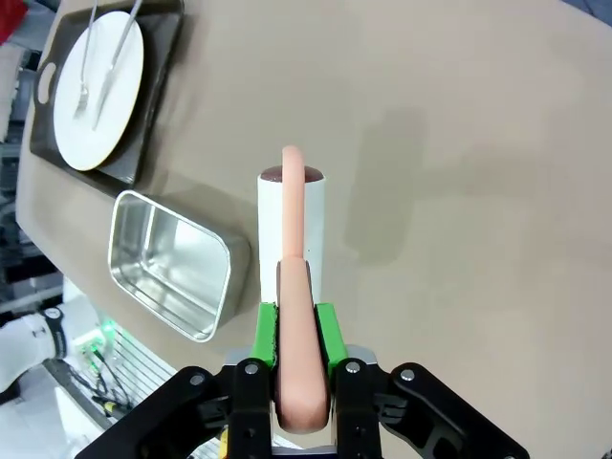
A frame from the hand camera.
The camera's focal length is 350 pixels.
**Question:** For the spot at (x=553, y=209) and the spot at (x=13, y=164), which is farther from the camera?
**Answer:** The spot at (x=13, y=164).

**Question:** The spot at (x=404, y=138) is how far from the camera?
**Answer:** 30.3 cm.

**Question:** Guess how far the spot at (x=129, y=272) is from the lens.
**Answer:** 42.0 cm.

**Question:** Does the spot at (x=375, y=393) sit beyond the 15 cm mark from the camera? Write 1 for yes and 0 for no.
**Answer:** 0

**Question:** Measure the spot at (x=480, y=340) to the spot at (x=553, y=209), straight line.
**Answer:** 14.3 cm.

